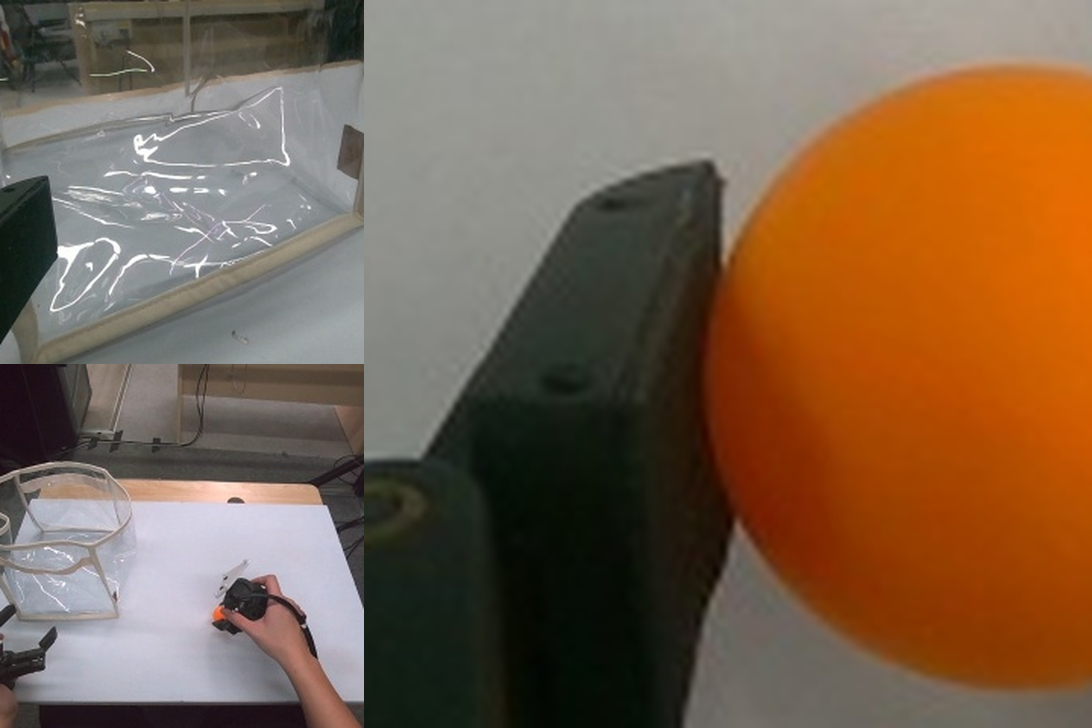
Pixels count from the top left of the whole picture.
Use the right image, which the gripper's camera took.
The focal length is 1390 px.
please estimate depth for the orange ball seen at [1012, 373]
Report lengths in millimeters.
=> 83 mm
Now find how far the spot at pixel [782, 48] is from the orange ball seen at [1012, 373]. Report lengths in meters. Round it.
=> 0.05 m
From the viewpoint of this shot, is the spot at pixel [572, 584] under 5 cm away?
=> no
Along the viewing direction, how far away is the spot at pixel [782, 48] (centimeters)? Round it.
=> 13 cm
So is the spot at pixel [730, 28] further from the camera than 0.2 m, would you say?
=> no
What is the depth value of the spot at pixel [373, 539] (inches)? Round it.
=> 3 in
